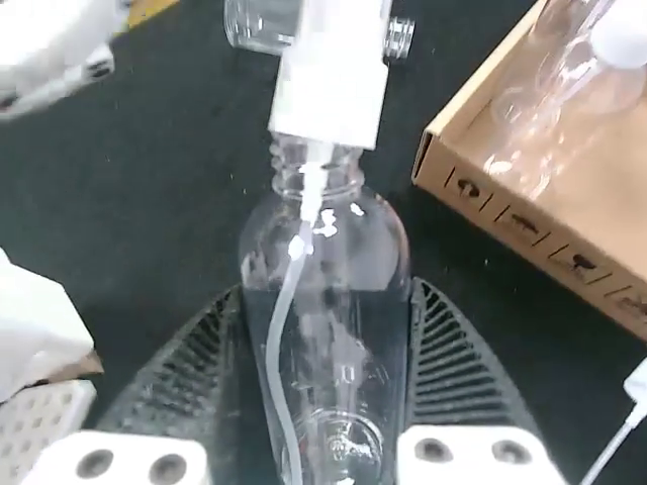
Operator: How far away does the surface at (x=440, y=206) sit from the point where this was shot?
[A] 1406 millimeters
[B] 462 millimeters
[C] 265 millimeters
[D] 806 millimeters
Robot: [C]
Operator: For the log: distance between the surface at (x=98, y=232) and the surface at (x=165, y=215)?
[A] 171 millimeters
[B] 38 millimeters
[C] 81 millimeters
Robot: [B]
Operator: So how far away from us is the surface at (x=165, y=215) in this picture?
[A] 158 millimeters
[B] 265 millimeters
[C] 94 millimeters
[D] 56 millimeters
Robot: [B]
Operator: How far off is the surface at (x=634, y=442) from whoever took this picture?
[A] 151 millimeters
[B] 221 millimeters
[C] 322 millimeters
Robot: [B]
